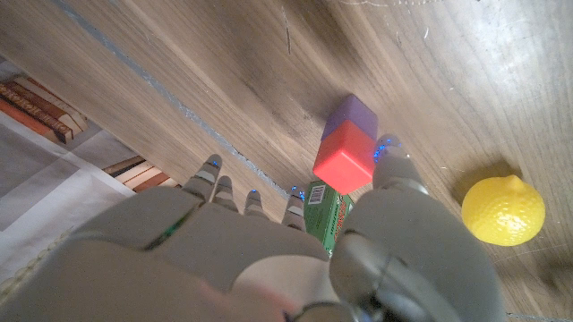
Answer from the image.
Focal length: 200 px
[request] Judging from the image, how far is pixel (371, 73) from pixel (448, 142) (centimetres)? Just the number.
[reply] 10.8
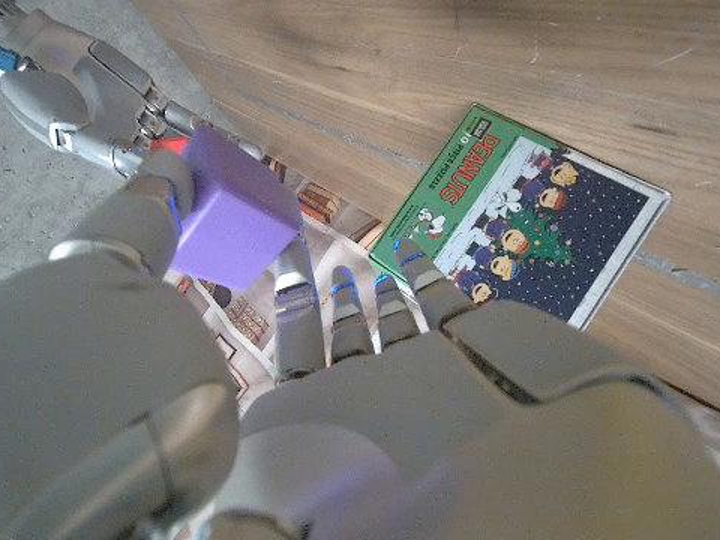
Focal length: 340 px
[request] Judging from the image, how far is pixel (617, 327) from pixel (291, 54) (centimetres)? Just the number.
[reply] 51.8
